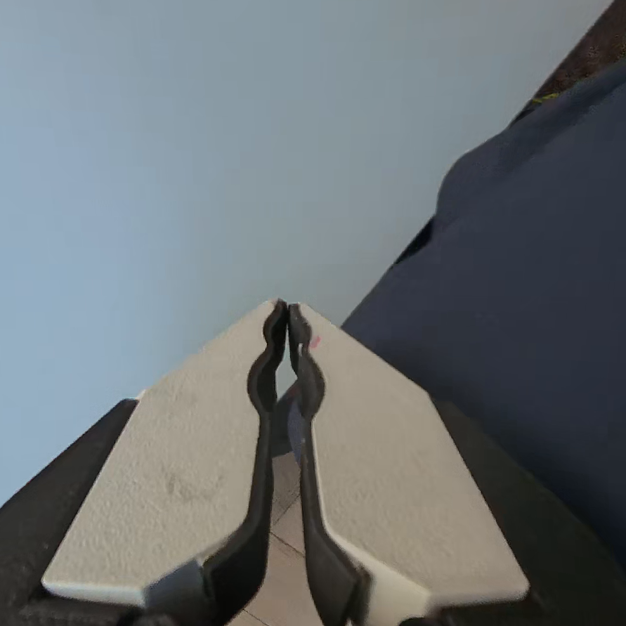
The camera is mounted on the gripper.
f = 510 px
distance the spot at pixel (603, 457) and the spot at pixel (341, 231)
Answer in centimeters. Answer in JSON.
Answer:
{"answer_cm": 14.1}
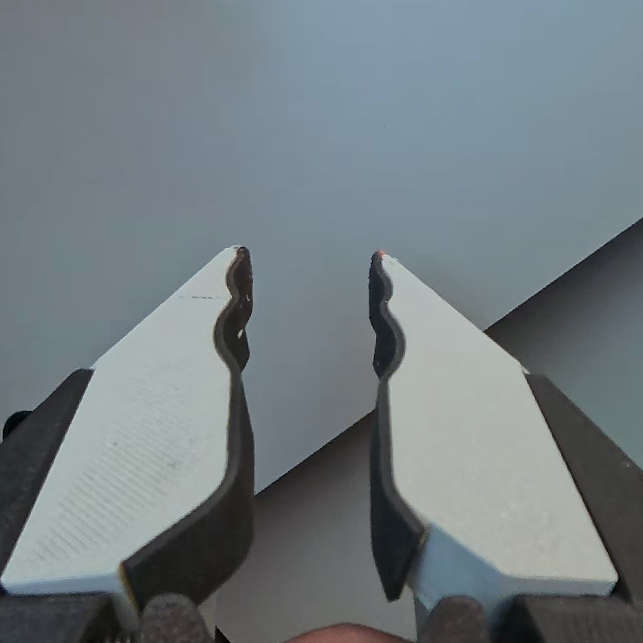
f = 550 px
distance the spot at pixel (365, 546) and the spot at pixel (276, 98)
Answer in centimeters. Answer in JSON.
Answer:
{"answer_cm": 22.4}
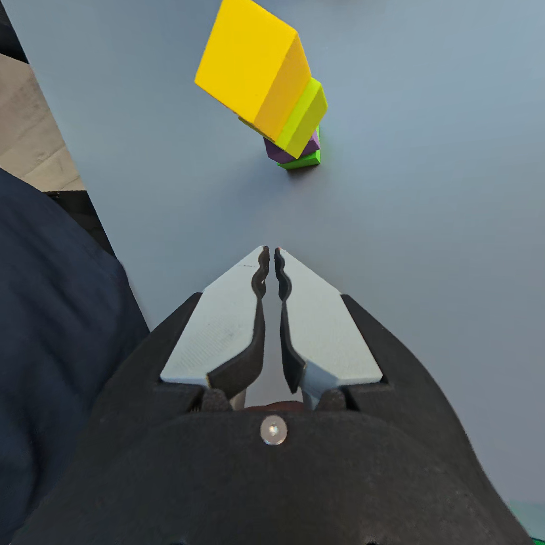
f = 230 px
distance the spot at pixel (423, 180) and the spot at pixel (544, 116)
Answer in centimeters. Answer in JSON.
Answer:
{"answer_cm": 5.9}
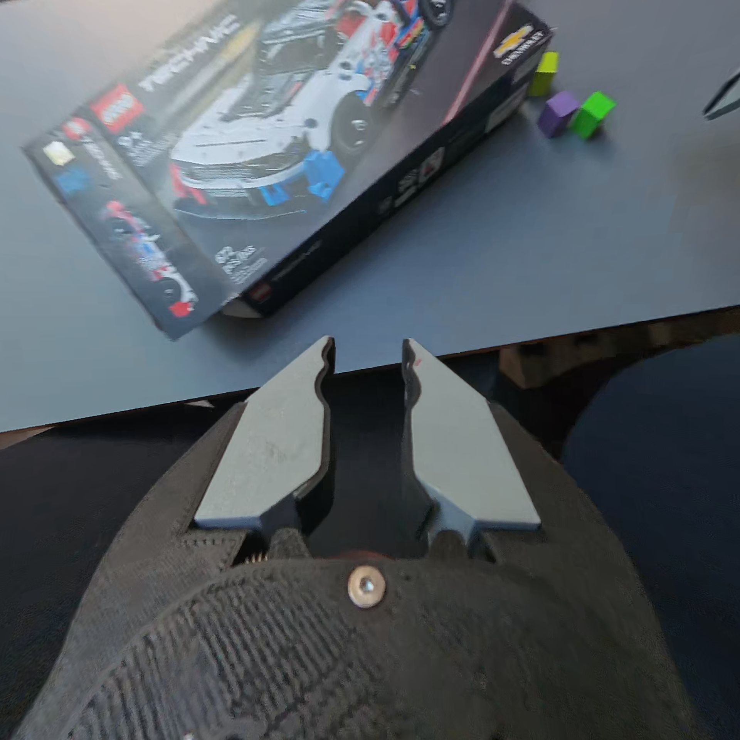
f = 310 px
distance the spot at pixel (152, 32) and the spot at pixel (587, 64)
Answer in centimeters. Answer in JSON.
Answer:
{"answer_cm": 54.5}
